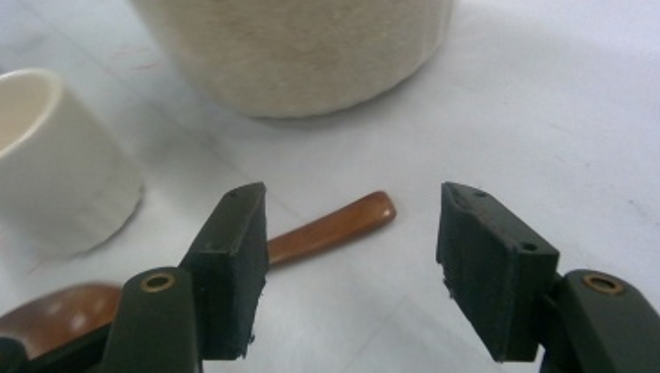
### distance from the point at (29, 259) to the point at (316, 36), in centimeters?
~18.3 centimeters.

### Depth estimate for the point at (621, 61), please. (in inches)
~7.9 inches.

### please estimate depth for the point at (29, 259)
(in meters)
~0.195 meters.

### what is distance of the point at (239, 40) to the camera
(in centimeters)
~15.8 centimeters.

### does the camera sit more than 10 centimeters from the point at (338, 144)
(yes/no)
Yes.

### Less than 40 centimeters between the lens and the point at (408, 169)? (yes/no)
Yes.

